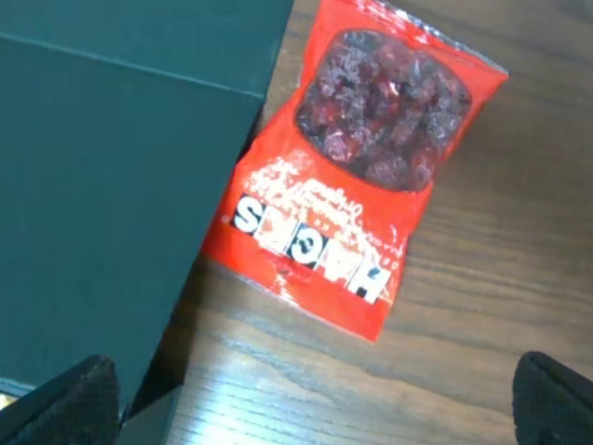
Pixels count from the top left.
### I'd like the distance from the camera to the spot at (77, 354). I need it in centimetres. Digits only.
19.4

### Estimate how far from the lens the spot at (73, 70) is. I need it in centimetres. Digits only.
27.9

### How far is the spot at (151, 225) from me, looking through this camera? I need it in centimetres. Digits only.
22.8

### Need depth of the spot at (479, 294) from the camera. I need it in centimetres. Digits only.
26.1

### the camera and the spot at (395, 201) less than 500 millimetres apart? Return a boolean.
true

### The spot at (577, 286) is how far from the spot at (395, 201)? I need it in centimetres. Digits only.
11.4

